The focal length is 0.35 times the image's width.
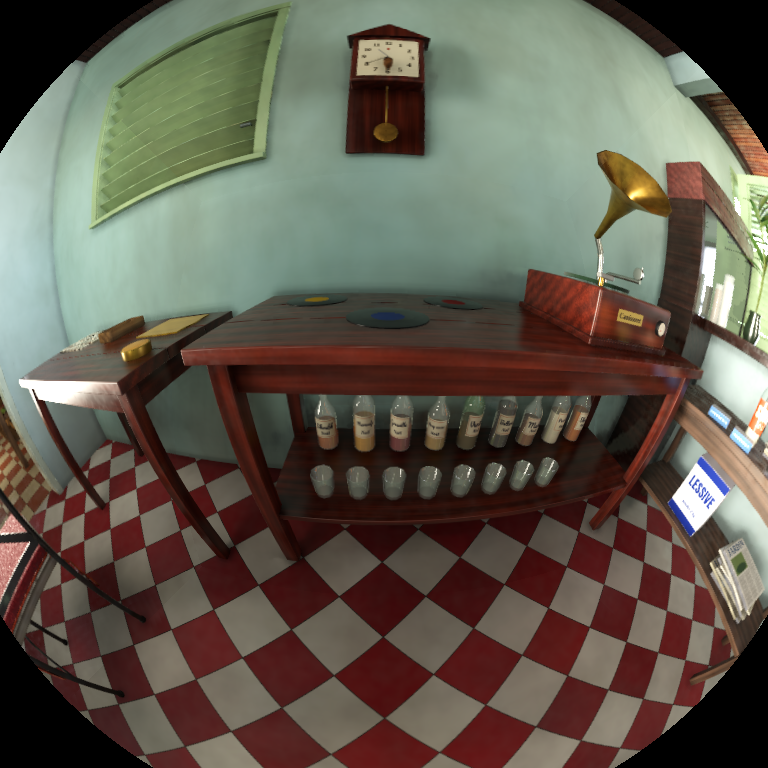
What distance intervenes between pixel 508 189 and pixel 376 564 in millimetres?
1342

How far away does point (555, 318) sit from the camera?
580mm

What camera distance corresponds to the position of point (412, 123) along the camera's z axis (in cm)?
54.4

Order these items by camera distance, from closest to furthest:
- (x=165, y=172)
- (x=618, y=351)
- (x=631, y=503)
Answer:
(x=618, y=351)
(x=165, y=172)
(x=631, y=503)

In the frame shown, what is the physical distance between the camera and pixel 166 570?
2.002ft

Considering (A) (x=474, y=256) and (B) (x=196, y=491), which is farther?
(B) (x=196, y=491)

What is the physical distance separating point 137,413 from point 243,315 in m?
0.354

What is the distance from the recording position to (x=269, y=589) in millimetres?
667

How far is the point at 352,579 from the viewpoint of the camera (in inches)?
29.19

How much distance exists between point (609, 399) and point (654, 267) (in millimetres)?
712

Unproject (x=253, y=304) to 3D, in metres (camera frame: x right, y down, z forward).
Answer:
(-0.450, -0.274, 0.829)

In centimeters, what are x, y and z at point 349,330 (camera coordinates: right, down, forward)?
(-5.9, -9.1, 45.2)

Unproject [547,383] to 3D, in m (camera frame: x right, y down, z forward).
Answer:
(0.327, -0.001, 0.472)

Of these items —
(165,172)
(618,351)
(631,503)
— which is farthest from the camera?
(631,503)

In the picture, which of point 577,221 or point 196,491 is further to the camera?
point 196,491

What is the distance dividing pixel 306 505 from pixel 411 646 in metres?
0.553

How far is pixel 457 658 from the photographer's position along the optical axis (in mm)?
477

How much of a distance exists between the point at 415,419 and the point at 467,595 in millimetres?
699

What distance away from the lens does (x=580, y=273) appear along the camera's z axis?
77.2 centimetres

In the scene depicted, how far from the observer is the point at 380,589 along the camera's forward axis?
711mm

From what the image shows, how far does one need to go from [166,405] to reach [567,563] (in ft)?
6.234

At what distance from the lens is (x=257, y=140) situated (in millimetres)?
545
